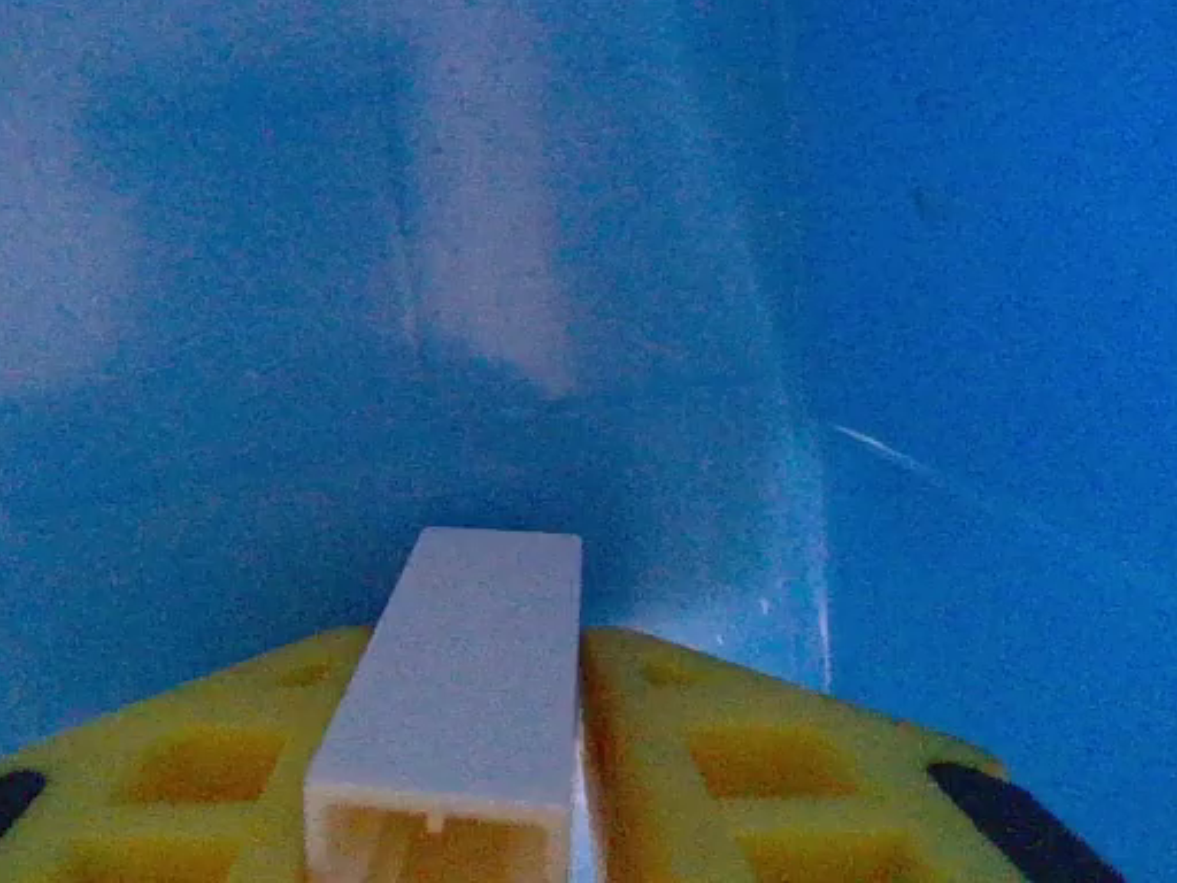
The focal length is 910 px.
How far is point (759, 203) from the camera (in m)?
0.093
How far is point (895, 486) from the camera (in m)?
0.089
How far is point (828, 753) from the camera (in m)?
0.067
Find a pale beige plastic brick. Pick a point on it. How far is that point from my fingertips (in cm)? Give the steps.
Where the fingertips would meet: pixel (481, 675), depth ≈ 9.3 cm
Pale beige plastic brick: pixel (449, 690), depth ≈ 6.9 cm
Ahead = object depth - fingertip depth = 6.9 - 9.3 = -2.4 cm
Right of the fingertips ≈ -0.3 cm
Down from the fingertips ≈ -0.8 cm
Distance = sqrt(ahead^2 + right^2 + down^2) = sqrt((-2.4)^2 + (-0.3)^2 + (-0.8)^2) = 2.5 cm
